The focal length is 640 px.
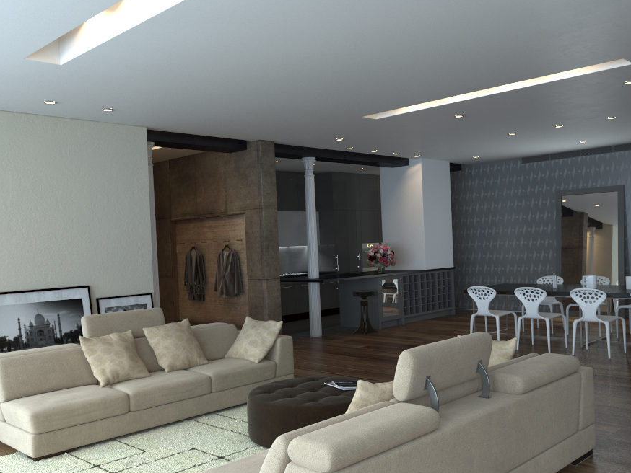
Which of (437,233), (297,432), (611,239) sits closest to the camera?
(297,432)

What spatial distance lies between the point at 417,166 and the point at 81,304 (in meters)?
6.86

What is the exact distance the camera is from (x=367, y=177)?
14197 mm

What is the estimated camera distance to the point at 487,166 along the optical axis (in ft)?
42.2

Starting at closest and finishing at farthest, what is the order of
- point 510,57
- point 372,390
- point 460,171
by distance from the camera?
point 372,390 → point 510,57 → point 460,171

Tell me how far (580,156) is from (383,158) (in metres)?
3.57

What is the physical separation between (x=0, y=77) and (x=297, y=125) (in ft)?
11.8

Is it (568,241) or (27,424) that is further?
(568,241)

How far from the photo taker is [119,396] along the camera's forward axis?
5027 mm

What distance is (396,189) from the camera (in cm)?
1220

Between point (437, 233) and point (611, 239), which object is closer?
point (611, 239)

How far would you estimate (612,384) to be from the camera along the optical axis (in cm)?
618

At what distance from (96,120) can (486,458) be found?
19.1 ft

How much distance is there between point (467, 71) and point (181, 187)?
589 cm

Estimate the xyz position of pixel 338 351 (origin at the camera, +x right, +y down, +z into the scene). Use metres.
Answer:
(0.32, 1.59, 8.78)

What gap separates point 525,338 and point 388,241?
3828 millimetres

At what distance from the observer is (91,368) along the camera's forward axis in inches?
210

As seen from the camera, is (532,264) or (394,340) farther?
(532,264)

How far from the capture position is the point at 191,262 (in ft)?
34.0

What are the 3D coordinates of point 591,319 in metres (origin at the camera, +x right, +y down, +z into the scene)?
(3.31, 0.99, 7.62)

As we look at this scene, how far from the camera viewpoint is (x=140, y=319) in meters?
5.97

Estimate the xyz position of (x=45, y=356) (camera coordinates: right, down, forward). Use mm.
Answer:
(-2220, 987, 5259)

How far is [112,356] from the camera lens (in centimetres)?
543
